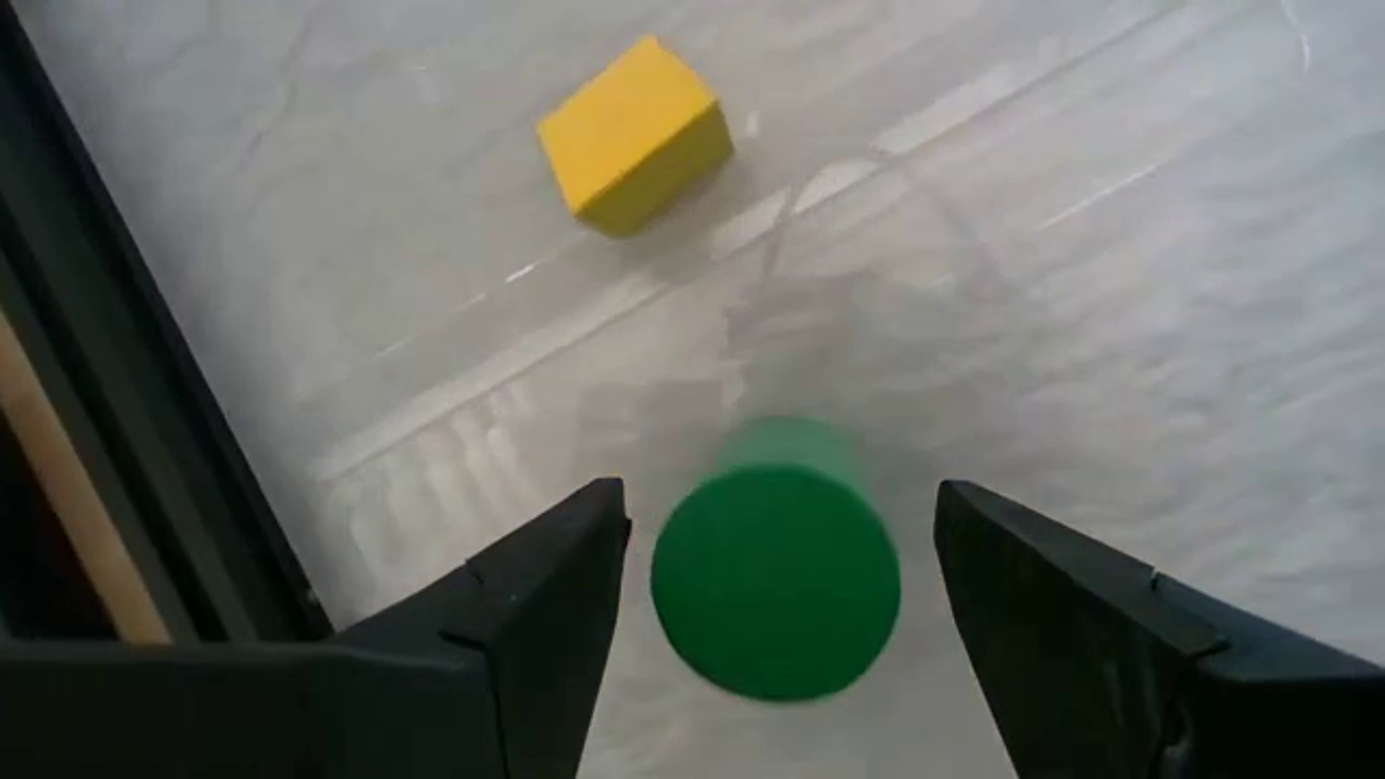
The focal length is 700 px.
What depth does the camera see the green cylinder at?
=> 8.1 cm
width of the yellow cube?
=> 3.1 cm
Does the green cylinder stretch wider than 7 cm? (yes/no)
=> no
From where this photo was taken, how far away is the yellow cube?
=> 12.0 cm
